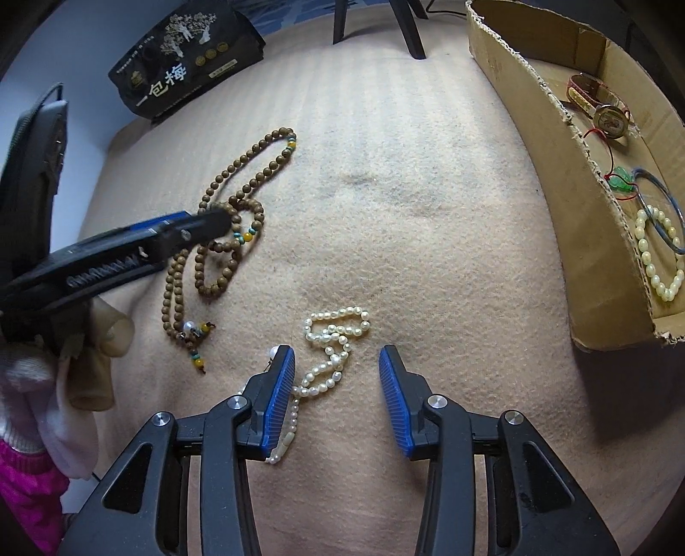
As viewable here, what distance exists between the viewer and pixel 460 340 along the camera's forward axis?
0.111 metres

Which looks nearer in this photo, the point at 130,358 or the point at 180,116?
the point at 130,358

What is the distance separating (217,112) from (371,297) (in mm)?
288

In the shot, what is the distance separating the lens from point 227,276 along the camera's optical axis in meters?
0.161

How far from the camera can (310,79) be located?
0.202 metres

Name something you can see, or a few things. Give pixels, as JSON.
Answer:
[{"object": "watch", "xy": [607, 115]}, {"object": "white pearl necklace", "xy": [332, 342]}, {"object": "pale bead bracelet", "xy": [654, 257]}, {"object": "cardboard box", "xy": [556, 141]}, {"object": "green pendant", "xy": [621, 181]}, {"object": "blue bangle", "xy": [661, 213]}]

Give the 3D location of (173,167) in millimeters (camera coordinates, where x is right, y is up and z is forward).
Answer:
(-190, 135, 240)

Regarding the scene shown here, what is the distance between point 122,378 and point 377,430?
25.6cm

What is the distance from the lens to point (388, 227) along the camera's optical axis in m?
0.136

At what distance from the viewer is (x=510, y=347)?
102 millimetres

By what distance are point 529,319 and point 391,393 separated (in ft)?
0.249

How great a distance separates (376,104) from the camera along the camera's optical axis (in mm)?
164

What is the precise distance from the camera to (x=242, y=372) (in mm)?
145

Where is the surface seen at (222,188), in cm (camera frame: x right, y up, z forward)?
(-9.4, 7.9, 19.2)

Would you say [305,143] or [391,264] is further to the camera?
[305,143]

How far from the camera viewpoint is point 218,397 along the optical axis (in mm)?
147

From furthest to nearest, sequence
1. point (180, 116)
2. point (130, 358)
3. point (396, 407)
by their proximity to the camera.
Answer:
point (180, 116) > point (130, 358) > point (396, 407)

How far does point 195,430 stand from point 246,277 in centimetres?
10.7
